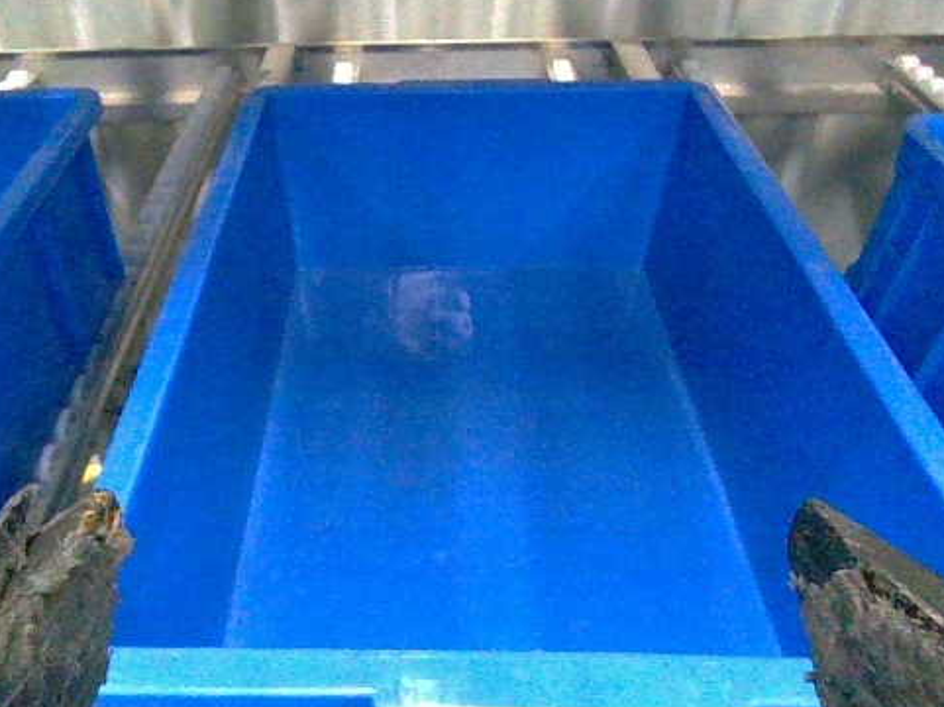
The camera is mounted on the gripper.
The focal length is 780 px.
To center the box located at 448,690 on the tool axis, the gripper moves 10 millimetres right and 143 millimetres down.
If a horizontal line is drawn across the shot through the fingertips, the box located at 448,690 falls below it.
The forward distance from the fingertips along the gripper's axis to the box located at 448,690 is 79 millimetres.
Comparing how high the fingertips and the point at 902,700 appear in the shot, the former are higher.
